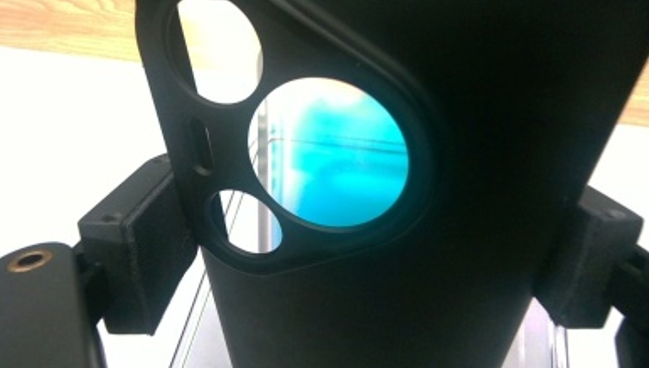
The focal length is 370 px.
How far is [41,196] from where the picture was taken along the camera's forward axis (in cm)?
22.2

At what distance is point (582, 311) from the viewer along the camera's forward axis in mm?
77

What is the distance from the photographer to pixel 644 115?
0.225 meters

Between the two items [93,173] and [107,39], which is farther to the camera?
[107,39]

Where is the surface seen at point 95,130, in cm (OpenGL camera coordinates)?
(-15.5, 3.6, -24.1)

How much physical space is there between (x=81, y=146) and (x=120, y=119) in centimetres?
3.0

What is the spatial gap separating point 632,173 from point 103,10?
0.430 m

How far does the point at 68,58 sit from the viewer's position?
0.926 ft

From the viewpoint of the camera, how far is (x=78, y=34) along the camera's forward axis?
1.079 feet

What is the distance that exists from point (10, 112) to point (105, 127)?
0.089 m

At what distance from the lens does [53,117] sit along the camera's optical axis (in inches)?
9.96

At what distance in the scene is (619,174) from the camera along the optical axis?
0.624 ft

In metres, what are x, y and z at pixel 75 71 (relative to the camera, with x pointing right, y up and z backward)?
(-0.192, 0.086, -0.273)

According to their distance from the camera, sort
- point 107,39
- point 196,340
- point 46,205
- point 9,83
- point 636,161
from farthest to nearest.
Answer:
point 107,39, point 9,83, point 46,205, point 636,161, point 196,340

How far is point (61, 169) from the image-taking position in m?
0.230

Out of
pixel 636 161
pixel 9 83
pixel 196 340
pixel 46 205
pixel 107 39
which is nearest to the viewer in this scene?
pixel 196 340

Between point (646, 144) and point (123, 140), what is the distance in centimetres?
30.0

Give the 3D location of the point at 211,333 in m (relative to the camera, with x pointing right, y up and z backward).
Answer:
(-0.053, -0.070, -0.170)

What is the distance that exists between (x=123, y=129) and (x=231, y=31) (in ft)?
0.387

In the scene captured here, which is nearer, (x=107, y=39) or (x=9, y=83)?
(x=9, y=83)

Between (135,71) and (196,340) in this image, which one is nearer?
(196,340)

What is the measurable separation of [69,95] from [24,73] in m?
0.061

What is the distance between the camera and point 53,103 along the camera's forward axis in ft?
0.853
